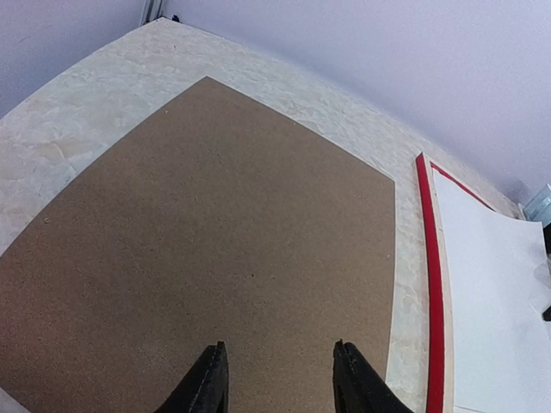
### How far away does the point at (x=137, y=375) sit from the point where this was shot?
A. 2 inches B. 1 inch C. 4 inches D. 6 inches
D. 6 inches

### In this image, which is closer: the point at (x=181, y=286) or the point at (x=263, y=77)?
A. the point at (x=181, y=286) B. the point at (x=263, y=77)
A. the point at (x=181, y=286)

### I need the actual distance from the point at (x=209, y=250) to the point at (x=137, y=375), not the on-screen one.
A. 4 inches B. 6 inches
A. 4 inches

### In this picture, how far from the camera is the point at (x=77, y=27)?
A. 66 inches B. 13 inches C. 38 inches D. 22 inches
B. 13 inches

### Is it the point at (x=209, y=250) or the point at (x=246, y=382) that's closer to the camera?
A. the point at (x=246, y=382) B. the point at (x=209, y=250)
A. the point at (x=246, y=382)

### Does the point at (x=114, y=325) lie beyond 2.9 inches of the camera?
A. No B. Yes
B. Yes

